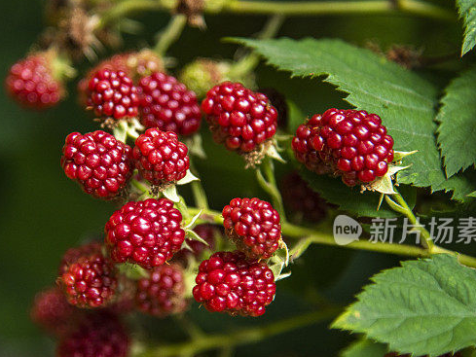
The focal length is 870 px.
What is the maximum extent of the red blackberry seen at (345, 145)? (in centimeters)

Roughly 2 cm.

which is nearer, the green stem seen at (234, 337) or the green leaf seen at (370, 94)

The green leaf.

